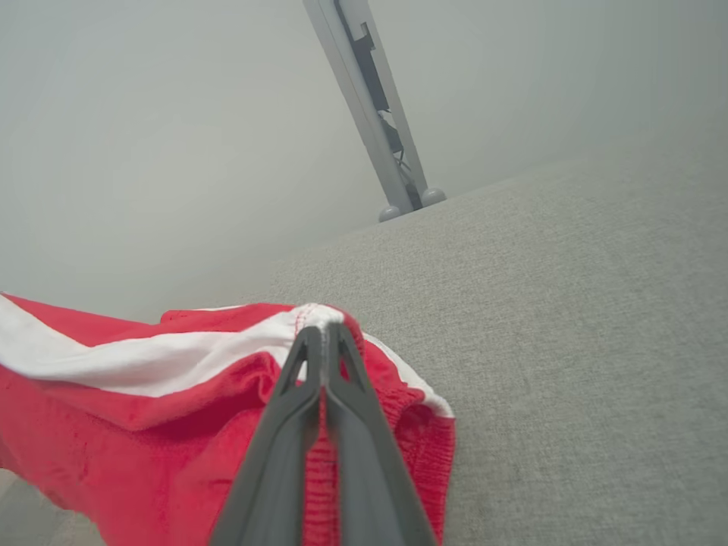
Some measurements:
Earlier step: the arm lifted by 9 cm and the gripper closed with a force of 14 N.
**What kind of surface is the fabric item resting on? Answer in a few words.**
A flat grey, textured surface

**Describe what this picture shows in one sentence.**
A grey gripper is reaching down to a crumpled piece of clothing on a grey surface, with a metal post standing near a pale wall behind it.

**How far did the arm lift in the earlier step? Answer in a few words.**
9 cm

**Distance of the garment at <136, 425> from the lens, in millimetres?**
The camera's distance to the garment at <136, 425> comes out to 142 millimeters.

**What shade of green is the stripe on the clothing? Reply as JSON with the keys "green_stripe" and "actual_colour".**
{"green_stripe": false, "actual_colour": "white"}

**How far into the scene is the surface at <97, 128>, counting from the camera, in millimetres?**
The surface at <97, 128> sits 589 millimeters from the camera.

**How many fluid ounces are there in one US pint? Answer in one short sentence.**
One US pint is 16 US fluid ounces.

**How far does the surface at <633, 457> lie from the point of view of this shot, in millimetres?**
Measured from the camera, the surface at <633, 457> is 147 millimeters away.

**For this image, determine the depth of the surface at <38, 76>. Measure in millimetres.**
Judging by eye, the surface at <38, 76> is 538 millimeters from the camera.

